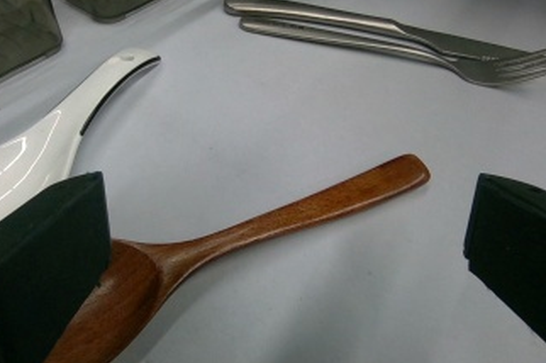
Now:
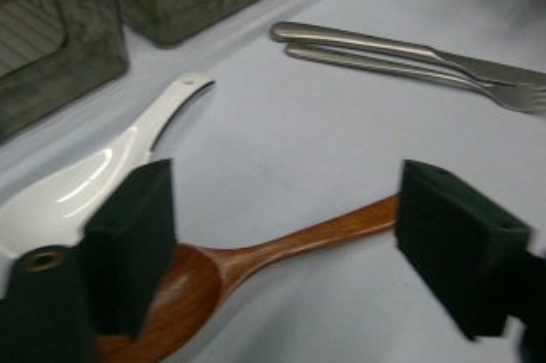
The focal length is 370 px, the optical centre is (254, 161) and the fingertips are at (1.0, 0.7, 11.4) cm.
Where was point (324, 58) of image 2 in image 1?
[283, 33]
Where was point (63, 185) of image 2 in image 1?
out of view
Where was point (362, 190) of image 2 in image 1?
[321, 172]
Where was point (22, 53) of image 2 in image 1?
out of view
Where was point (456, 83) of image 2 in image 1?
[422, 58]
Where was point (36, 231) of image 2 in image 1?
out of view
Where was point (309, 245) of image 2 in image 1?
[261, 235]
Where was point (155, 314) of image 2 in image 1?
[80, 324]
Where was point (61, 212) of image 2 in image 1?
out of view
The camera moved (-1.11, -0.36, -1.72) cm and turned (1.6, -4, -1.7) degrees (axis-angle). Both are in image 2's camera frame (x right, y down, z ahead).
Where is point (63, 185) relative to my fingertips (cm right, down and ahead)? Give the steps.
Same point in image 1: out of view, so can't triangulate
Depth by eye ~ 15.0 cm
Right of the camera = (x - centre x) * depth / focal length = (63 - 254) * 15.0 / 370 = -7.7 cm
Down from the camera = (y - centre y) * depth / focal length = (185 - 161) * 15.0 / 370 = 1.0 cm
From the fingertips = (right, down, depth) - fingertips = (-7.7, 1.0, 15.0) - (1.0, 0.7, 11.4) = (-8.7, 0.3, 3.6) cm
Between the fingers? no
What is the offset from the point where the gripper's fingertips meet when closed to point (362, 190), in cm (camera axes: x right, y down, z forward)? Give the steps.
Same point in image 1: (321, 172)
Lens distortion: small
Corrected for the turn = (321, 172) rotated by (-1.6, 4, 1.7) degrees = (348, 185)
Shift in x = 348 - 362 = -14 px
Pixels from centre = 348 - 254 = 94 px
Depth = (focal length * move right - pixels from centre * move ahead) / shift = (370 * (-1.11) - 94 * (-1.72)) / (-14) = (-410.7 - (-161.68)) / (-14) = -249.02 / (-14) = 17.8 cm
Right of the camera = (x - centre x) * depth / focal length = (362 - 254) * 17.8 / 370 = 5.2 cm
Down from the camera = (y - centre y) * depth / focal length = (190 - 161) * 17.8 / 370 = 1.4 cm
From the fingertips = (right, down, depth) - fingertips = (5.2, 1.4, 17.8) - (1.0, 0.7, 11.4) = (4.2, 0.7, 6.4) cm
Between the fingers? no
